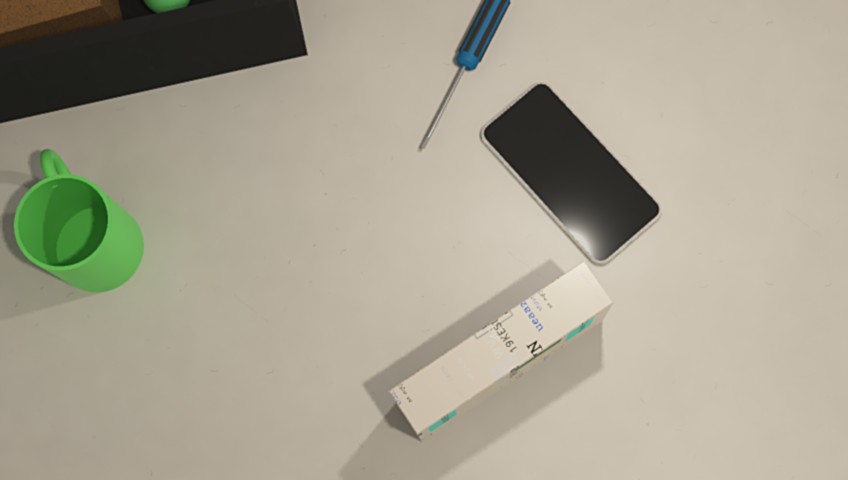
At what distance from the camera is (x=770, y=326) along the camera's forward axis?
1048 mm

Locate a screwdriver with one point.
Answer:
[475,46]

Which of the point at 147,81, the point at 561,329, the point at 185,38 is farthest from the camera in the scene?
the point at 147,81

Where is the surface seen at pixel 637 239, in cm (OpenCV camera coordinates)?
(17.5, 0.0, 106.8)

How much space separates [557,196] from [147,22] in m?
0.354

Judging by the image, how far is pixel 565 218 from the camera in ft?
3.496

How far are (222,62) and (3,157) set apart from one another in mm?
205

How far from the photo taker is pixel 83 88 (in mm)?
1077

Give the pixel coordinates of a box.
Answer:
(502,351)

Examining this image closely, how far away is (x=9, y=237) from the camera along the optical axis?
109.0 centimetres

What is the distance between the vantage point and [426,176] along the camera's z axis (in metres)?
1.086

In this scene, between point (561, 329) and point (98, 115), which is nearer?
point (561, 329)

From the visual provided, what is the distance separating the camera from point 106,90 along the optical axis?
1.092m

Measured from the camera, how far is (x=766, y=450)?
3.372ft

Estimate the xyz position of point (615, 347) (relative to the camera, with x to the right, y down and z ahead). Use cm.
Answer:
(15.4, 8.7, 105.0)

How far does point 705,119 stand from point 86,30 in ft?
1.657

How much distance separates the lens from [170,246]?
3.552ft

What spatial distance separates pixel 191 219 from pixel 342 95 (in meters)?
0.164
